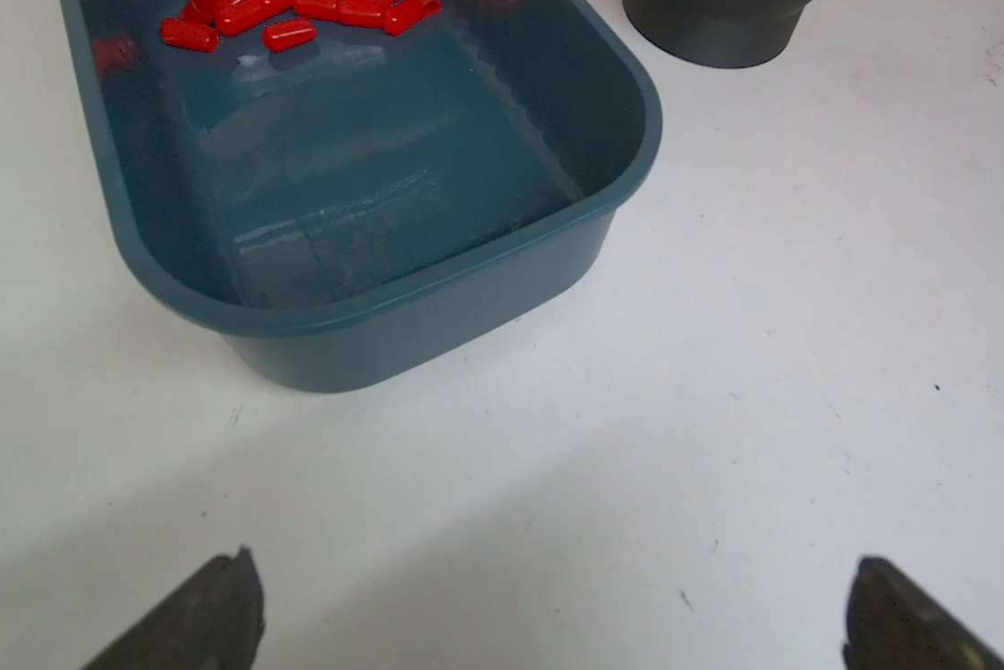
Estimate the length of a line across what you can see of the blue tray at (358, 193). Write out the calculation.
Actual size ≈ 16.4 cm
Edges: (95, 156), (613, 35)
Size in pixels = √((613 − 95)² + (156 − 35)²) = 532 px
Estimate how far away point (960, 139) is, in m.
0.310
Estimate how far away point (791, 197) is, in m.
0.274
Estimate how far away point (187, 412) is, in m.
0.194
